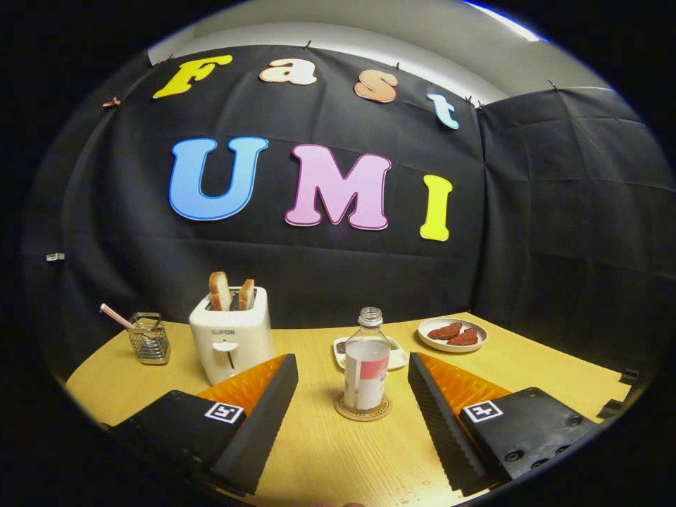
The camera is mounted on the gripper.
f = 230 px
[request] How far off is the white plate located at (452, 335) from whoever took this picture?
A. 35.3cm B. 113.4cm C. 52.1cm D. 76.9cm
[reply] C
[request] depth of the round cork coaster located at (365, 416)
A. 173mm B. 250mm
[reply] B
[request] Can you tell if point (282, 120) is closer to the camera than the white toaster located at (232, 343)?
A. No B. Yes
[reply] A
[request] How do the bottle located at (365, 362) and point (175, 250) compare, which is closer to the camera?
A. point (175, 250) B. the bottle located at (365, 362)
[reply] B
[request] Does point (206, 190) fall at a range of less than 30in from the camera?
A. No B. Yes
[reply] B
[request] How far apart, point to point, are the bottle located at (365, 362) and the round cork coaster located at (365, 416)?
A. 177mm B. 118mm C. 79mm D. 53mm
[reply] B
